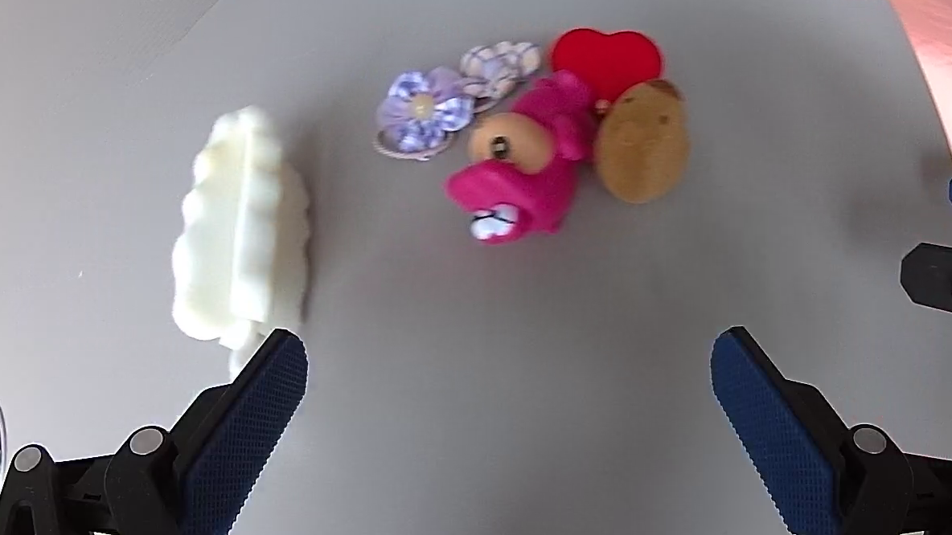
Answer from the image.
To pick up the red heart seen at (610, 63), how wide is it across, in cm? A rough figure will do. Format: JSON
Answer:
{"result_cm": 5}
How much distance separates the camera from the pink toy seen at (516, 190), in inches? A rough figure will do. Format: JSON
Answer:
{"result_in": 6}
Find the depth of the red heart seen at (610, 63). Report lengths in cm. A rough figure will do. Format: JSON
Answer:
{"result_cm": 19}
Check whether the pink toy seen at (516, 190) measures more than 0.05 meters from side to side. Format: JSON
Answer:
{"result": false}
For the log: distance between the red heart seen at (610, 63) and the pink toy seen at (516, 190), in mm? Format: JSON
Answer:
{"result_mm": 79}
